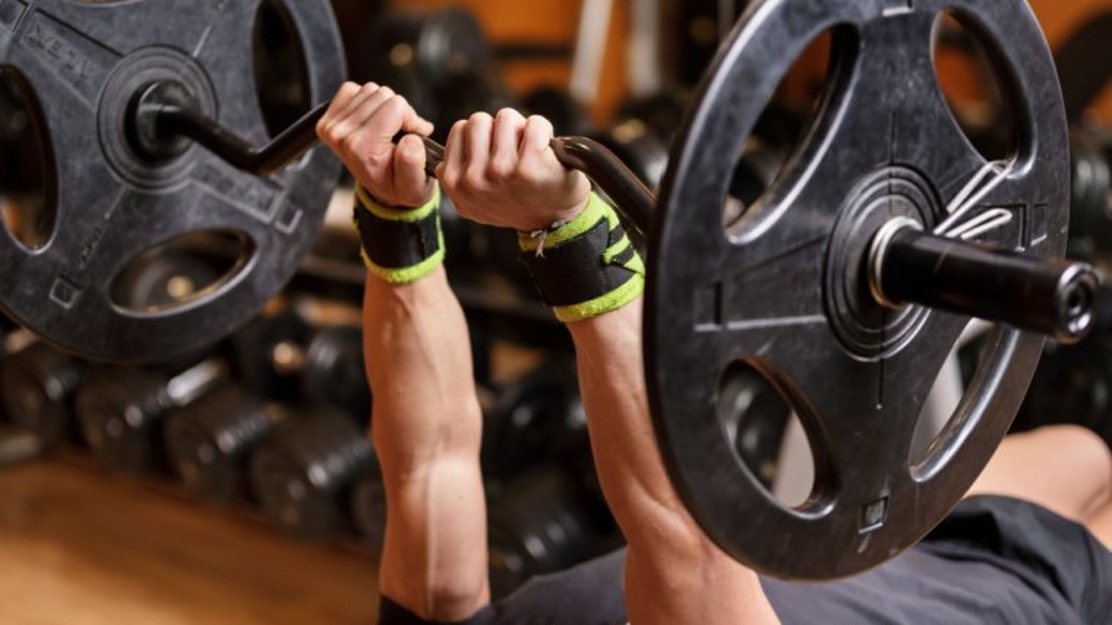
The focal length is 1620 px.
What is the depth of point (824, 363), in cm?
103.3
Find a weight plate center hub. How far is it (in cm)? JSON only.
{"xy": [853, 259], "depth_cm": 103.1}
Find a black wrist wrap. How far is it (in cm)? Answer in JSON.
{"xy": [580, 267], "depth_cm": 107.7}
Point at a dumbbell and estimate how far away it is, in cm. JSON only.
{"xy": [139, 410], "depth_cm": 246.8}
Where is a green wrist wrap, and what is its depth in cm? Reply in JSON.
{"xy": [584, 264], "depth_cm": 107.7}
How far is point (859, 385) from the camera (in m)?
1.054
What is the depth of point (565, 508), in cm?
199.4
